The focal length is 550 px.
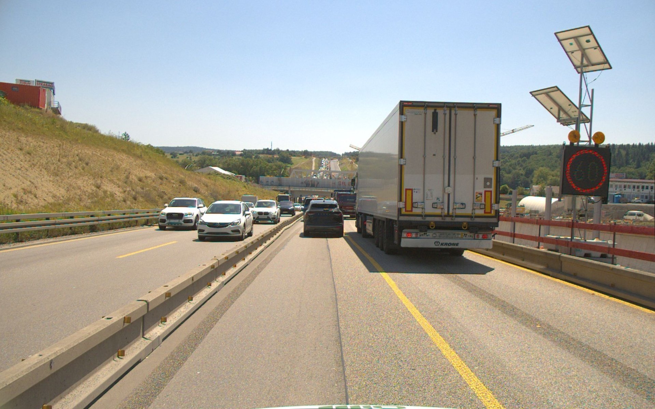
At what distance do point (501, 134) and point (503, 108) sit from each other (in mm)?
615

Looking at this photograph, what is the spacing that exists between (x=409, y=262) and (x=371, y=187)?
23.6 ft

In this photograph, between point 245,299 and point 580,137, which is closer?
point 245,299

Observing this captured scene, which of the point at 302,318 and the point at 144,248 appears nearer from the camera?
the point at 302,318

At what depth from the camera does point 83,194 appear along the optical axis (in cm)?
3603

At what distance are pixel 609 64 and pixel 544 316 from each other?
11703 mm

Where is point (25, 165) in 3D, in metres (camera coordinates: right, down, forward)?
(-18.45, -2.04, 33.06)

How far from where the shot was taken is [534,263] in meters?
13.5

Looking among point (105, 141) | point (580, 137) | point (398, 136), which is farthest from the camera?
point (105, 141)

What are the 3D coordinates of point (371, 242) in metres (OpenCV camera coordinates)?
(1.49, 1.54, 21.38)

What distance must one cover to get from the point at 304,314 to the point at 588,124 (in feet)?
40.5

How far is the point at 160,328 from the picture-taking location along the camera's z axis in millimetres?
5896

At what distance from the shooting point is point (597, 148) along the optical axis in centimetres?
1591

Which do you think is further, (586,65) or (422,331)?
(586,65)

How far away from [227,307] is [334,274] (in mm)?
4084

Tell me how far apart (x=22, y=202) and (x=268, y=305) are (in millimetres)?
23808

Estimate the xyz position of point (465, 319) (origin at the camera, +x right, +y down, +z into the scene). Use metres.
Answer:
(1.77, 1.51, 7.34)

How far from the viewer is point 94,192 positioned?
125ft

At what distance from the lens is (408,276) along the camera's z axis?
1149 cm

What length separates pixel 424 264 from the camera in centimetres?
1373

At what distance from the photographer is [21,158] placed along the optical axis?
1327 inches

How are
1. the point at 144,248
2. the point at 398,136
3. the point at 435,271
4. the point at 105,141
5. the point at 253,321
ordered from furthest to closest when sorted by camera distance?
1. the point at 105,141
2. the point at 144,248
3. the point at 398,136
4. the point at 435,271
5. the point at 253,321

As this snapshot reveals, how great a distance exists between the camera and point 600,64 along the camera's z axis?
16708 mm
